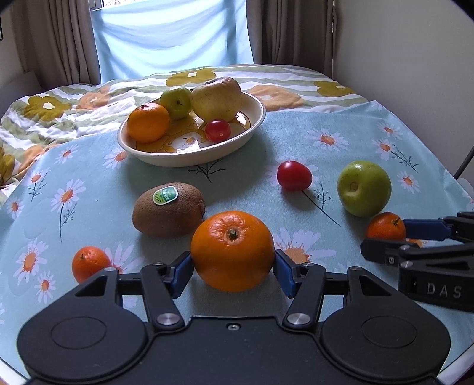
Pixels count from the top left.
Question: Figure out whether the cream bowl near (166,157) or the large orange near (233,250) is nearer the camera.
Answer: The large orange.

Question: How wide does the red tomato near (294,175) measure?
Answer: 36 mm.

Question: How far off is the kiwi near (168,209) from whoever took this picture?
Answer: 169 mm.

Question: Give the depth of the small tangerine near (89,263) relative to the camera.
Answer: 144 mm.

Question: The green apple near (363,188) or the red tomato near (294,175): which one is farther away from the camera?
Answer: The red tomato.

